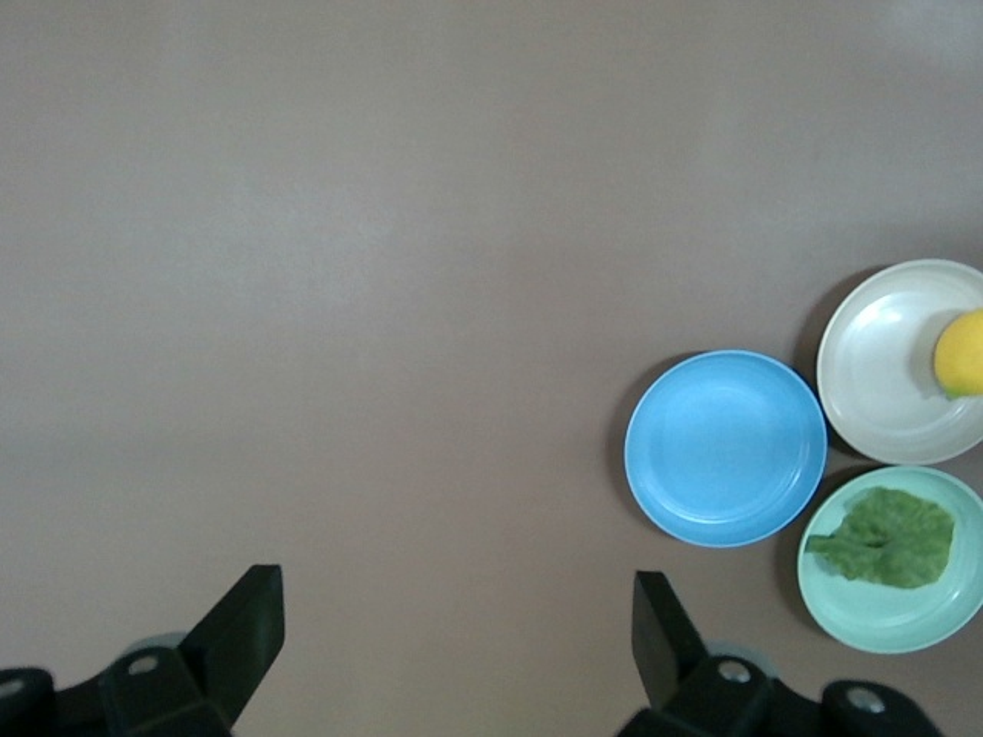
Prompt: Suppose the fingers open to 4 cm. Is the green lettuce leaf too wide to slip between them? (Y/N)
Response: Y

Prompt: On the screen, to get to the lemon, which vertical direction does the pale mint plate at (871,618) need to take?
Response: up

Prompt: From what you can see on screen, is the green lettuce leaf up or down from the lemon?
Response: down

